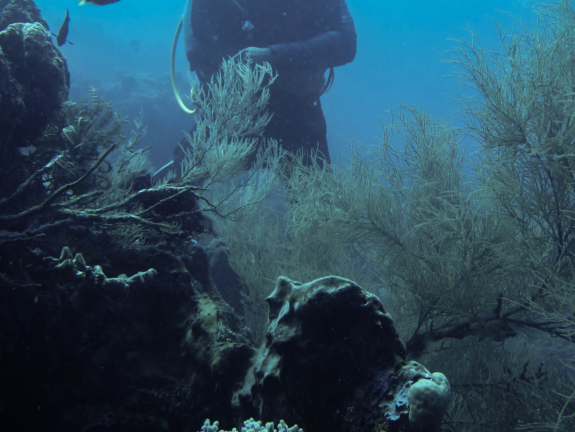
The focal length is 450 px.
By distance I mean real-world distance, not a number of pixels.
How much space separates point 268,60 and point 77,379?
4922mm

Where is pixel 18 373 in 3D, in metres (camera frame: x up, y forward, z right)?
(-0.81, 2.83, -1.39)

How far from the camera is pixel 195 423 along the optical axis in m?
2.99

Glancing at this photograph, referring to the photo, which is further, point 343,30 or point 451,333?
point 343,30

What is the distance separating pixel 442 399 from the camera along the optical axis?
84.6 inches

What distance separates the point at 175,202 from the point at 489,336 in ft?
10.3

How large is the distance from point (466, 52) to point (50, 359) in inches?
181

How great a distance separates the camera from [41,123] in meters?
3.93

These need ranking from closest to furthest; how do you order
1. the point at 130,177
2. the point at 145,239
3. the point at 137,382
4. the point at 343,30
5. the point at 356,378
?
the point at 356,378
the point at 137,382
the point at 145,239
the point at 130,177
the point at 343,30

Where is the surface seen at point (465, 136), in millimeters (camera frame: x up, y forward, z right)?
(976, 5058, 2182)

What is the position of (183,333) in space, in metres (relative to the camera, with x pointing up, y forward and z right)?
(-0.74, 3.24, -0.63)

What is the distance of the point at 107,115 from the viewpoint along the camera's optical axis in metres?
4.77

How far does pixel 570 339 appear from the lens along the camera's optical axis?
4.01 meters

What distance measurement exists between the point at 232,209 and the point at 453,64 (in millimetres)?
3347

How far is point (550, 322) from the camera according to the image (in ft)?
13.5

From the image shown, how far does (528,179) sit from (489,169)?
401 mm

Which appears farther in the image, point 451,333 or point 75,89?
point 75,89

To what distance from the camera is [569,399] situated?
131 inches

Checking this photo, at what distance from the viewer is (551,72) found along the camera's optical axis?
416cm

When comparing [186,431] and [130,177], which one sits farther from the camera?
[130,177]

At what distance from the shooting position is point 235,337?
11.0ft

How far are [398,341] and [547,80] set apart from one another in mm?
3356

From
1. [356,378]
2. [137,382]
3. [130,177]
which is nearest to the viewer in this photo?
[356,378]
